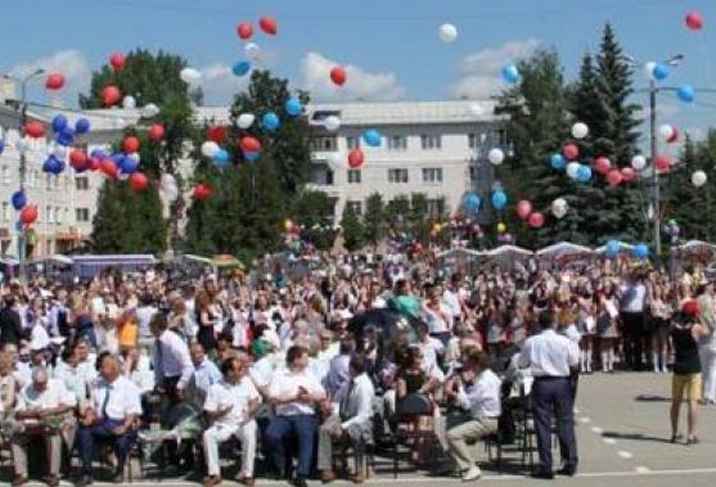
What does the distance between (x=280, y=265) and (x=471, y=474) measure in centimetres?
3384

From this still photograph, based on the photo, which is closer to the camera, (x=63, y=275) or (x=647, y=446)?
(x=647, y=446)

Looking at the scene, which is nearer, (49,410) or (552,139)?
(49,410)

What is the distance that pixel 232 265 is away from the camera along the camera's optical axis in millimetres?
59486

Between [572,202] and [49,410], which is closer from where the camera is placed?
[49,410]

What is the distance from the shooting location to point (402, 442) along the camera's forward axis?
1340 cm

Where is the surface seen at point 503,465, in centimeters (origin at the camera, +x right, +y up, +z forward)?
(153, -234, 1220)

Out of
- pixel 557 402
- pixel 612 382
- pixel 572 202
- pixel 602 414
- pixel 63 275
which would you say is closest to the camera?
pixel 557 402

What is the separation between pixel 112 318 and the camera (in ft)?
59.3

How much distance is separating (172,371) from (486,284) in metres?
13.8

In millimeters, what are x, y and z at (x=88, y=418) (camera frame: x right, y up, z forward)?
(-2705, -1753, 11806)

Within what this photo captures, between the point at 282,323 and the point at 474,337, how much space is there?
507 cm

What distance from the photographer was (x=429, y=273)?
37.3 m

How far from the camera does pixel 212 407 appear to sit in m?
11.8

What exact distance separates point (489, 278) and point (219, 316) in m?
11.7

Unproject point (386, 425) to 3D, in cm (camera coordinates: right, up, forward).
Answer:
(32, -202, 1289)

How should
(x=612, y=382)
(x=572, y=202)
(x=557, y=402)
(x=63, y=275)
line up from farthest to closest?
(x=572, y=202) → (x=63, y=275) → (x=612, y=382) → (x=557, y=402)

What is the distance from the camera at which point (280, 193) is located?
7505cm

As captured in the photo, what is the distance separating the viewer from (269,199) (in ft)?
234

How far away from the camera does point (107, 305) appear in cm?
2085

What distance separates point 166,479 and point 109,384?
1.13 metres

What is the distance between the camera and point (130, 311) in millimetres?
18429

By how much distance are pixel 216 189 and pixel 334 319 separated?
53115mm
